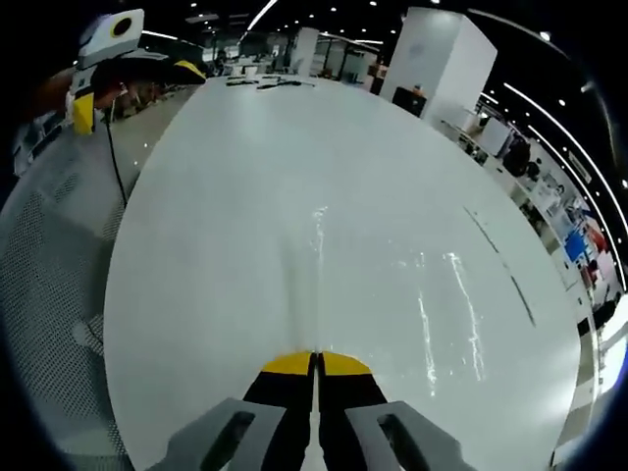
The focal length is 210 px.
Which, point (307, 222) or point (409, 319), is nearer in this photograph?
point (409, 319)

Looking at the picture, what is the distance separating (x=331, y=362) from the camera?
0.094 meters

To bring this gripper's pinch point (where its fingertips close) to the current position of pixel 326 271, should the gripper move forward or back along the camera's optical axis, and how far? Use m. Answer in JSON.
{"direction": "forward", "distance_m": 0.064}

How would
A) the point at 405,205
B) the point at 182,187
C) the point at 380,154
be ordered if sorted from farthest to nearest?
the point at 380,154 → the point at 405,205 → the point at 182,187

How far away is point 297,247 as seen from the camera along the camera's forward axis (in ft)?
0.661

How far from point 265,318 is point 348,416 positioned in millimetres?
114

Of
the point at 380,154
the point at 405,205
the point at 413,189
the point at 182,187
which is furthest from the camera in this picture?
the point at 380,154

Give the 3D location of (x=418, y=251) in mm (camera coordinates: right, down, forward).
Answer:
(129, -1, 235)

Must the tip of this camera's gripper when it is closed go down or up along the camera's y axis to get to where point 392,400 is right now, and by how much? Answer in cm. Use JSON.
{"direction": "down", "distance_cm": 6.7}

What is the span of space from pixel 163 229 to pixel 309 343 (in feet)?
0.617

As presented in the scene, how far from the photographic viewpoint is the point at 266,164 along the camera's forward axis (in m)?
0.277

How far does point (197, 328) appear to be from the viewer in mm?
136

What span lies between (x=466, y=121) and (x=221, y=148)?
259.1 centimetres

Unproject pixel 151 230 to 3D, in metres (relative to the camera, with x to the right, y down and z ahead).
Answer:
(-0.179, -0.024, 0.174)

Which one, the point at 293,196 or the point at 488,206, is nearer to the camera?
the point at 293,196

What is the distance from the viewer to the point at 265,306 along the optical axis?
16.0cm

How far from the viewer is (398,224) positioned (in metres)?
0.258

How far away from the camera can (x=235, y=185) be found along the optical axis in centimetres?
23.7

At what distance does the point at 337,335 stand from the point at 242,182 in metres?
0.211

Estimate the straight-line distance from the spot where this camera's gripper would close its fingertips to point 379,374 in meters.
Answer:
0.063

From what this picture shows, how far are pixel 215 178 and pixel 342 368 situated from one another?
261 millimetres

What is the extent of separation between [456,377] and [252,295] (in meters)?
0.218

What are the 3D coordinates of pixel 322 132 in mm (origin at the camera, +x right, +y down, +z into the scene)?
(16, -257, 392)

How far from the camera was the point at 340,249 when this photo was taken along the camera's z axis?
21.0cm

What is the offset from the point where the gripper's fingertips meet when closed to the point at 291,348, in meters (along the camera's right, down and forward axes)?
(-0.029, 0.018, 0.017)

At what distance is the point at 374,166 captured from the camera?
0.344 meters

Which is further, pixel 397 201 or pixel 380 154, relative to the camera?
pixel 380 154
